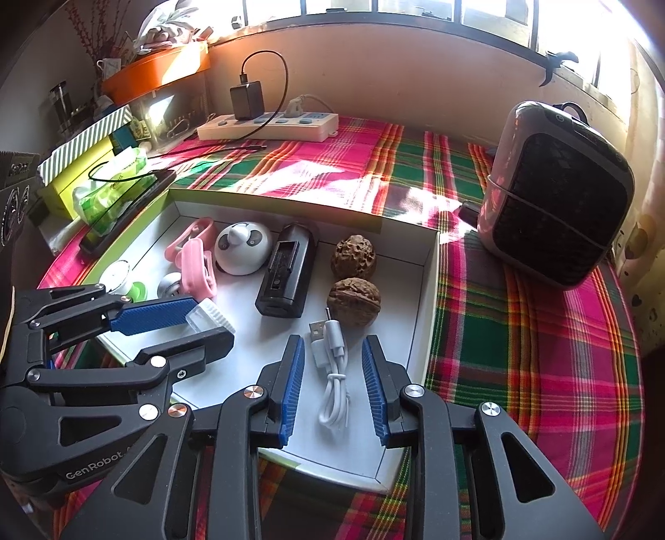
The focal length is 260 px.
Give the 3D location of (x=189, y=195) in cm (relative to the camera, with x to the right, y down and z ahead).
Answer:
(-12.8, -7.6, 19.9)

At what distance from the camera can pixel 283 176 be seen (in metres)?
0.261

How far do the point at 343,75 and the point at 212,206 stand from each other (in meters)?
0.369

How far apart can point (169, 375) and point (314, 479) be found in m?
0.084

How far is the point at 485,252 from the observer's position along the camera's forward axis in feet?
0.611

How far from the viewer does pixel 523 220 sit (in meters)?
0.139

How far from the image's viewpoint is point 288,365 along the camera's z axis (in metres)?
0.095

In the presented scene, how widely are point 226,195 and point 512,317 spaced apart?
0.237 m

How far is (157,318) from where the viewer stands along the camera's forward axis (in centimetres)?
12.4

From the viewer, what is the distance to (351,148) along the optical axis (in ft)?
1.013

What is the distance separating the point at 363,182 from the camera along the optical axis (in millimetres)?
250

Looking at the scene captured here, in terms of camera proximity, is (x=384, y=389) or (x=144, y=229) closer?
(x=384, y=389)

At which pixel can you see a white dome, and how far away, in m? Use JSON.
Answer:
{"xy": [243, 246], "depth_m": 0.169}

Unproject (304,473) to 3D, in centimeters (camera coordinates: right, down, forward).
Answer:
(-0.9, 7.1, 7.3)

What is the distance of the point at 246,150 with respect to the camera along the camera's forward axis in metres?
0.319

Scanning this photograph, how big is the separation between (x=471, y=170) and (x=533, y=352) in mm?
251

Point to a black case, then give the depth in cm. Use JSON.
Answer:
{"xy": [287, 273], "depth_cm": 14.9}

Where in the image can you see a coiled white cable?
[332,374]

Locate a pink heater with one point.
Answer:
[557, 195]

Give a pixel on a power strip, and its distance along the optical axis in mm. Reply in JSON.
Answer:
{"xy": [270, 124], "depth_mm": 326}

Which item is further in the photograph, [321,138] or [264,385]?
[321,138]

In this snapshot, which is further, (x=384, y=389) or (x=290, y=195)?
(x=290, y=195)
